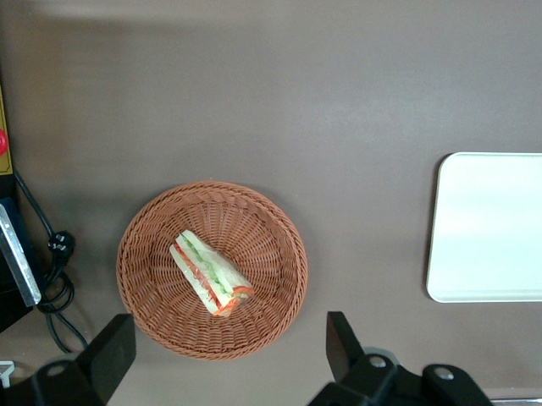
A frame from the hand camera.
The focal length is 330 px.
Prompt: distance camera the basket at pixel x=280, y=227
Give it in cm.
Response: Somewhere near 50.0 centimeters.

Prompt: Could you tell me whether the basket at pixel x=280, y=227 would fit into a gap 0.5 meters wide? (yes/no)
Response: Yes.

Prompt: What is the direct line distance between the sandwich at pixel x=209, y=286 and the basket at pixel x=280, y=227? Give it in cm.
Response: It comes to 13.5 centimeters.

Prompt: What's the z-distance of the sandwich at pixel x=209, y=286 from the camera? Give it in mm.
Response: Approximately 456 millimeters.

